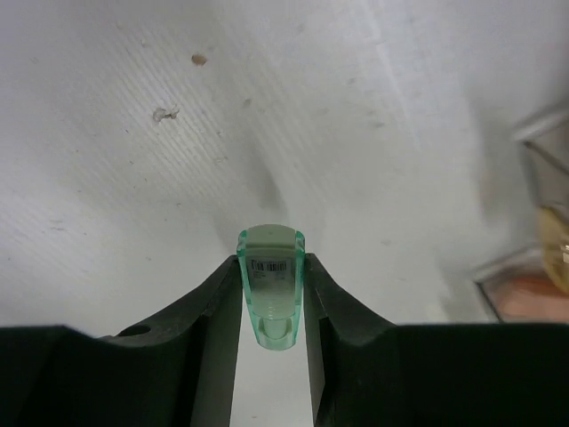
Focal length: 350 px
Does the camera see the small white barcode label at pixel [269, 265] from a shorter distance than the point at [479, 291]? yes
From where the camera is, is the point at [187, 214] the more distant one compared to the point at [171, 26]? yes
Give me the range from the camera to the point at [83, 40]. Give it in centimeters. 12.9 cm
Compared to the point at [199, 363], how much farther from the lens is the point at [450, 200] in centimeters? 11.0 cm
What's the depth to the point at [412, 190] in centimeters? 17.3 cm
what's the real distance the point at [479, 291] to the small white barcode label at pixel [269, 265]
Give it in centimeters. 15.3 cm
